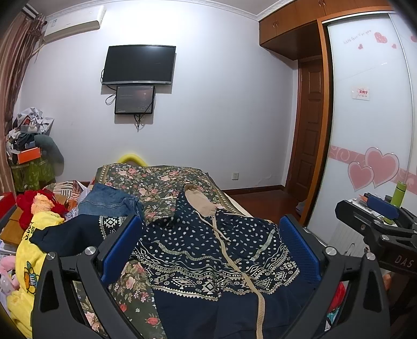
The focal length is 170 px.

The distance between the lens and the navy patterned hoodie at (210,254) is 0.41 m.
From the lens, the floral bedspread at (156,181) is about 0.92 m away.
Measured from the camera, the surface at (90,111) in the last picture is 1.31 m away.
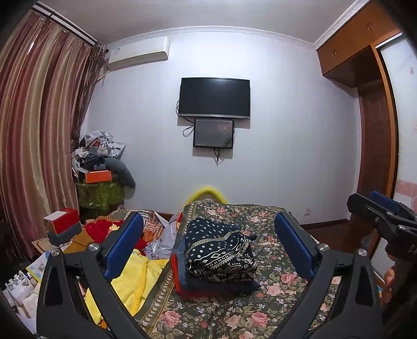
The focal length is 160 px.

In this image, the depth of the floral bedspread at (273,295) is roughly 0.34 m.
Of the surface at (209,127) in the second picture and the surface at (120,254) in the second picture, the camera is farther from the surface at (209,127) in the second picture.
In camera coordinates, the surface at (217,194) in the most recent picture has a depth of 1.67 m.
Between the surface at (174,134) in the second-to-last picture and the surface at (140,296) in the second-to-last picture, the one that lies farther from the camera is the surface at (174,134) in the second-to-last picture.
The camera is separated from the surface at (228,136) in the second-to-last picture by 1.89 m.
